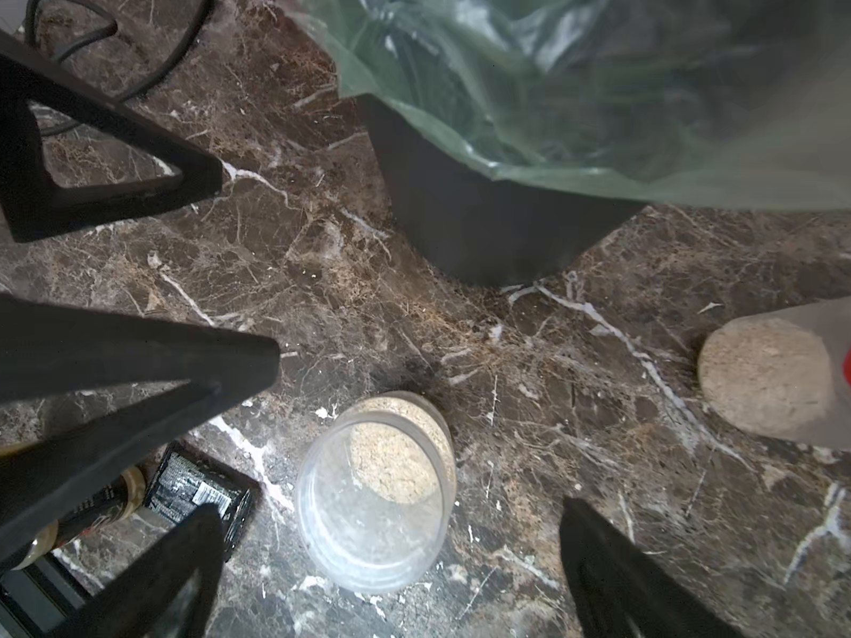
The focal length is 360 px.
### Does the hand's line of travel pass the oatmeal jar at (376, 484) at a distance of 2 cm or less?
No

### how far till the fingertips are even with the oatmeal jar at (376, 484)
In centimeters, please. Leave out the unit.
4.1

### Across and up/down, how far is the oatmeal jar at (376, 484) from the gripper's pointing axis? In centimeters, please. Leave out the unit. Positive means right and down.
[-0.7, 3.6]

